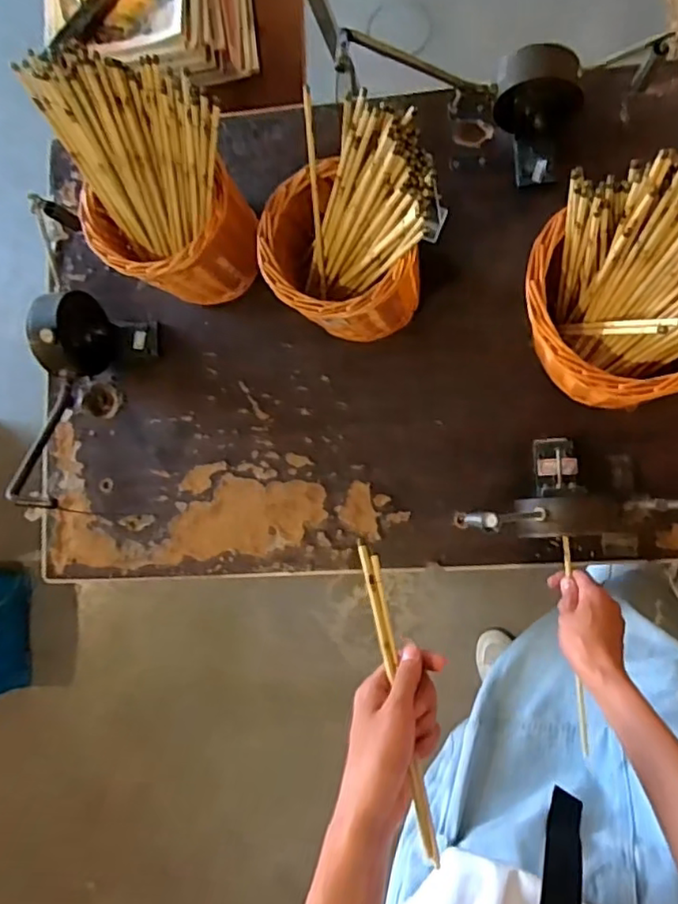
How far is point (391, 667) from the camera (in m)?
0.489
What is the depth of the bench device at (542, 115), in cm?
75.4
